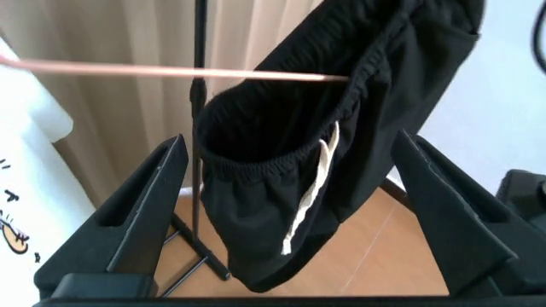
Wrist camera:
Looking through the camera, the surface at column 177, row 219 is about 122 centimetres away.
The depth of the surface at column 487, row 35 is 97 centimetres.
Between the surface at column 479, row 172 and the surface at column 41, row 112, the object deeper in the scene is the surface at column 479, row 172.
